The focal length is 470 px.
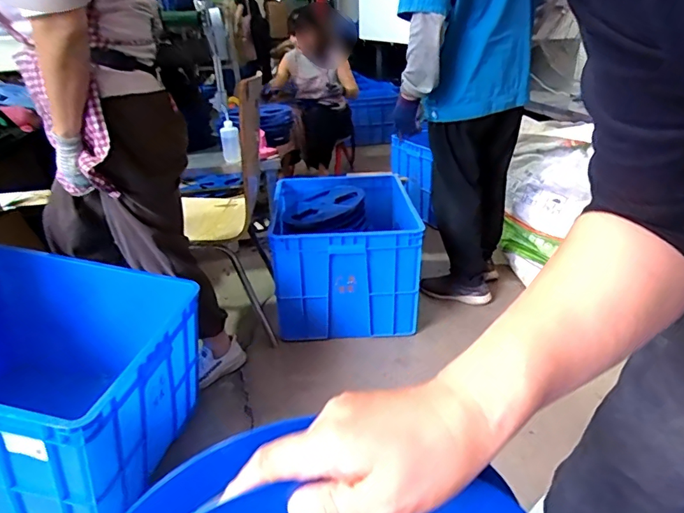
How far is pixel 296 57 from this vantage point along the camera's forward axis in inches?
101.87

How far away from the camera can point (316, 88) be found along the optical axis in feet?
8.261

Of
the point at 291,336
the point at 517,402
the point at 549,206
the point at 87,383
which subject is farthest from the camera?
the point at 549,206

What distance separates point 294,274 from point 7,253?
2.358 feet

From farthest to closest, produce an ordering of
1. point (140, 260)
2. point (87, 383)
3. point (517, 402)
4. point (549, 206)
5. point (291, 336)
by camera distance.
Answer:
point (549, 206) > point (291, 336) > point (87, 383) > point (140, 260) > point (517, 402)

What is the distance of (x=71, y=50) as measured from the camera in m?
0.804

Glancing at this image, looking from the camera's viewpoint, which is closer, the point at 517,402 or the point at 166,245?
the point at 517,402

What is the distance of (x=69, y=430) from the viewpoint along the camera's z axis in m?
0.780

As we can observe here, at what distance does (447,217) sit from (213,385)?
89.0cm

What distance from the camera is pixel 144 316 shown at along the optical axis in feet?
4.336

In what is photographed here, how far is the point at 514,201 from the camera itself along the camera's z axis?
184.5cm

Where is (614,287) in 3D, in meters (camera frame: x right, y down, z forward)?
(0.162, 0.018, 0.281)

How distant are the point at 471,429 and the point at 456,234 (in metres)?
1.359

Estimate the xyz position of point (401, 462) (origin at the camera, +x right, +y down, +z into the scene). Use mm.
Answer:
(29, 102, 234)

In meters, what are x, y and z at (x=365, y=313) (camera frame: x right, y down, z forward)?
(0.073, 0.176, 1.473)

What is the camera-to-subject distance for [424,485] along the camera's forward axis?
0.237 metres

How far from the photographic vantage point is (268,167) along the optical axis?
1871 mm

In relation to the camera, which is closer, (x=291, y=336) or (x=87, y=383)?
(x=87, y=383)

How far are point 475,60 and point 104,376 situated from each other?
1370 millimetres

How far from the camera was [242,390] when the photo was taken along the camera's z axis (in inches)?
52.79

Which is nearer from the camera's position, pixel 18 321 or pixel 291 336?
pixel 18 321

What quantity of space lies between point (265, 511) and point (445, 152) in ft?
4.550

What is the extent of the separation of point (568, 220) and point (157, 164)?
1.478 m
